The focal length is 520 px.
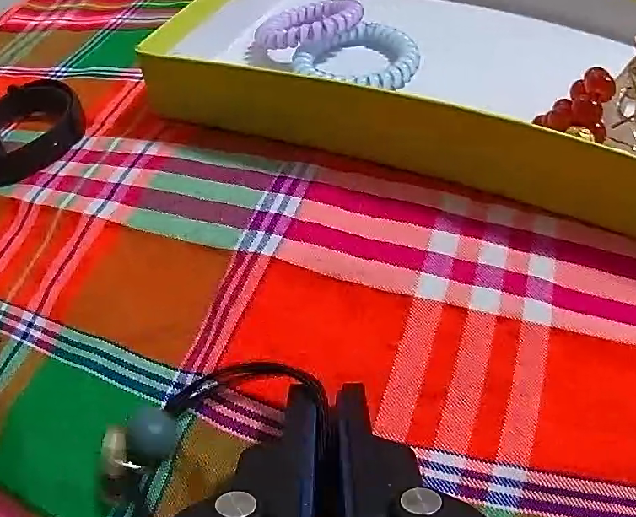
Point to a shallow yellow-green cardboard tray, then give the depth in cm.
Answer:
[493,161], 15.1 cm

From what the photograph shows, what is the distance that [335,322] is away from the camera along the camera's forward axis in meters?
0.141

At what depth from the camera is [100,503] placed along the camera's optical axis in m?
0.114

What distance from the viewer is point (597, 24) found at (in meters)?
0.222

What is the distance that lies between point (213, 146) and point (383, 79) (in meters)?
0.071

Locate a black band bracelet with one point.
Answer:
[29,131]

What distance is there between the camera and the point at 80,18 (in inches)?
11.63

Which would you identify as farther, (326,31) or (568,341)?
(326,31)

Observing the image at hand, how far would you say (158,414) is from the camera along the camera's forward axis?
119 mm

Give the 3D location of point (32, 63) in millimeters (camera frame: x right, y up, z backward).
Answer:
(-173, 119, -265)

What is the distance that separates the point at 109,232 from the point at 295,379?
0.285 feet

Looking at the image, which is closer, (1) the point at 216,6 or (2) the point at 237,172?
(2) the point at 237,172

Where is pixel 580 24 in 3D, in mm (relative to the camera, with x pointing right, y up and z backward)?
(137, 124, -227)

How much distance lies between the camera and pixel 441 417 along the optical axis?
4.76 inches

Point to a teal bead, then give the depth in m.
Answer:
(153, 433), 0.115 m

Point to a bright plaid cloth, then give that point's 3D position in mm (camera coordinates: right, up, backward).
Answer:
(493, 363), at (46, -27, -128)

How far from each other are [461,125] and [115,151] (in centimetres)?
13.6

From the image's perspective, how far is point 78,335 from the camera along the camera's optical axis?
145 mm

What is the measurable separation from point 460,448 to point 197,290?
8.6cm

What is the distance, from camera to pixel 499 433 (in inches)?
4.58

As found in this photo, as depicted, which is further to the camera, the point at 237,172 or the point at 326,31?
the point at 326,31
